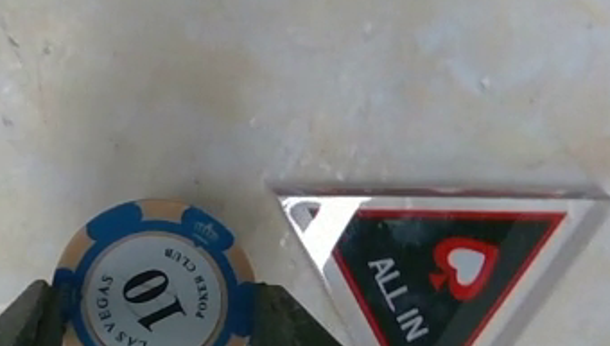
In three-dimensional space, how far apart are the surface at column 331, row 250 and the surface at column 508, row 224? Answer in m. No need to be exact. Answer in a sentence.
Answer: The surface at column 331, row 250 and the surface at column 508, row 224 are 0.04 metres apart.
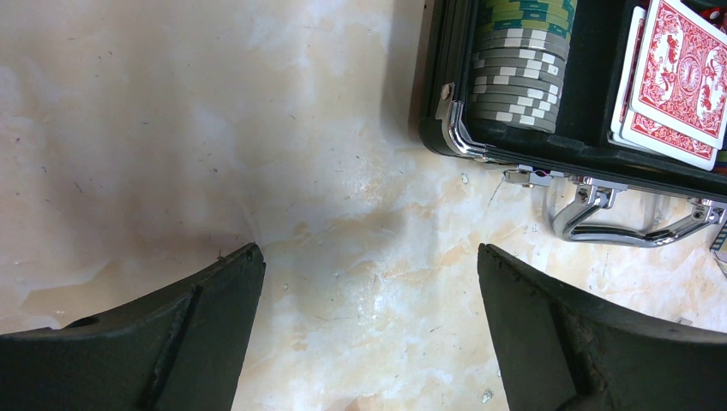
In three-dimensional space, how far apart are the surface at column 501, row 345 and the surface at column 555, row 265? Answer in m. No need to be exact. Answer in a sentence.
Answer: The surface at column 501, row 345 and the surface at column 555, row 265 are 0.12 metres apart.
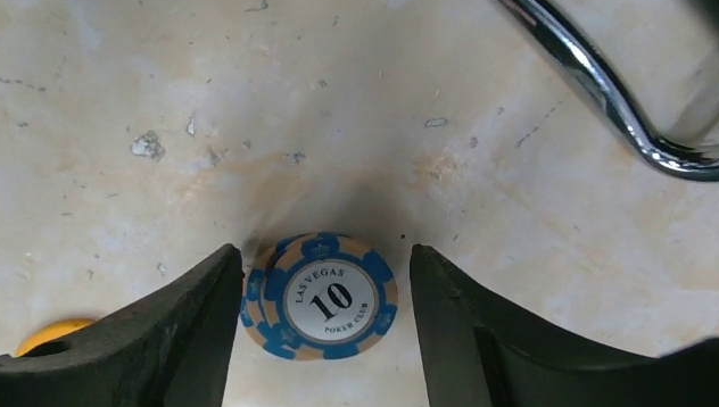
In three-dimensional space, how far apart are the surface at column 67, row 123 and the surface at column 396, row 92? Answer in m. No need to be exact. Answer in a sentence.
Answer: The surface at column 67, row 123 and the surface at column 396, row 92 are 0.10 metres apart.
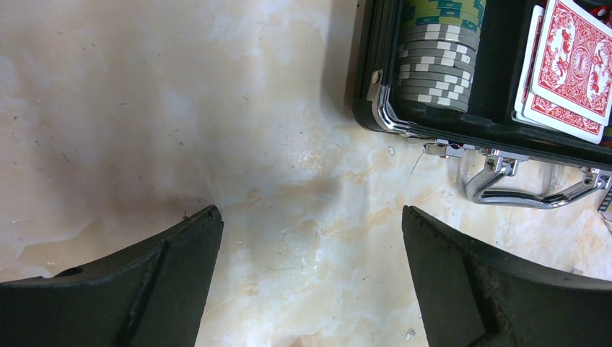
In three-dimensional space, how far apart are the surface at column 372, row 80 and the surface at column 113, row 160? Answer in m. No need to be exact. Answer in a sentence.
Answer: The surface at column 372, row 80 and the surface at column 113, row 160 are 0.12 metres apart.
